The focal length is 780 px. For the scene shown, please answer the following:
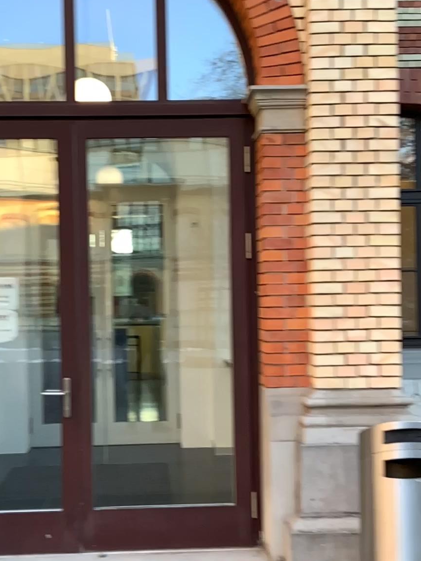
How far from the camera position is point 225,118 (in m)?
4.99

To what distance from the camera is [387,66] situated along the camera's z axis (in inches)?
185

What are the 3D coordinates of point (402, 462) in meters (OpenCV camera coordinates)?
(0.96, 0.91, 3.94)

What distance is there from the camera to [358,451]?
4470 mm

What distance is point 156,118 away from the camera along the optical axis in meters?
4.93

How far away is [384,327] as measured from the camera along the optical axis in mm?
4620

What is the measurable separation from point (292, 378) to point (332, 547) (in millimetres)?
982

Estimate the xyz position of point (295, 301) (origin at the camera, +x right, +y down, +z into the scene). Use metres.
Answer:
(0.51, 0.13, 4.69)

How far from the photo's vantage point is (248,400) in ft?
16.3

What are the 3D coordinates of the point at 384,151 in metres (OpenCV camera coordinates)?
(1.02, -0.76, 4.67)

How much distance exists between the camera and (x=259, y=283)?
487cm

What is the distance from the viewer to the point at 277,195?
15.6ft

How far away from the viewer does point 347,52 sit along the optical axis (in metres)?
4.70

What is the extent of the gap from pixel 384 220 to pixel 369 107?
681 millimetres
